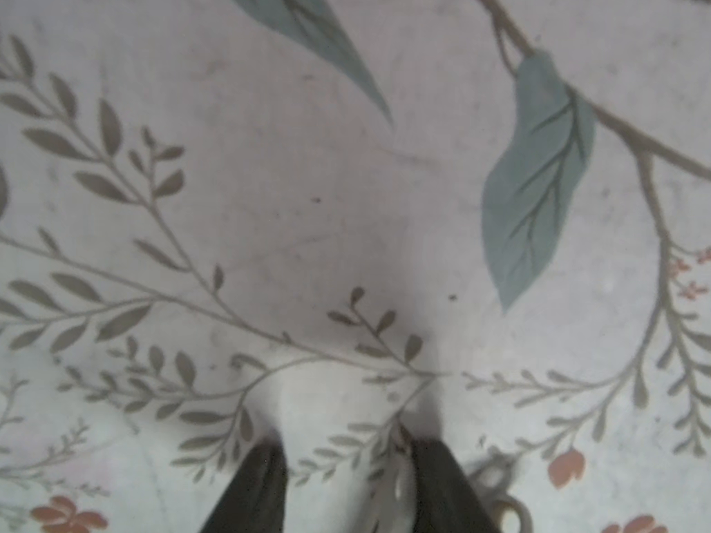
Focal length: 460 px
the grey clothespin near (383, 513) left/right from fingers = 0.5 cm to the right
